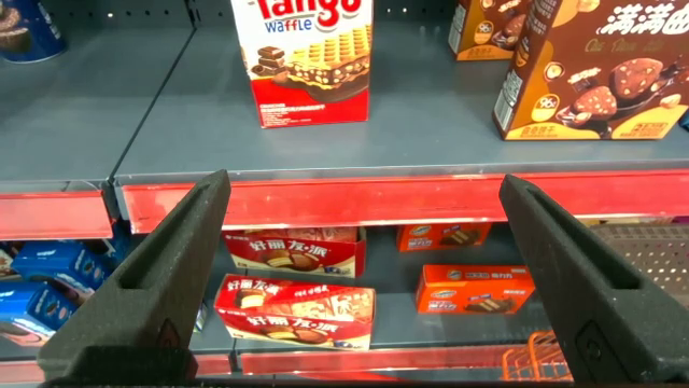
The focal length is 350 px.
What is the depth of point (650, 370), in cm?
6.2
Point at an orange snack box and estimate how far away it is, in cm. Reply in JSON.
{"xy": [460, 289], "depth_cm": 55.8}
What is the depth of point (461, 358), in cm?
58.7
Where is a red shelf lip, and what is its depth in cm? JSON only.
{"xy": [44, 216], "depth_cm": 27.1}
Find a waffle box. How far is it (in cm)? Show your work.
Location: (295, 313)
Edge pixels: (215, 305), (373, 320)
Apparent span = sqrt((373 - 215)^2 + (320 - 305)^2) = 159 px
Real span: about 23.0 cm
Depth = focal length * real span / apparent span = 350 * 23.0 / 159 = 50.6 cm
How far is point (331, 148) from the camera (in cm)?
29.1
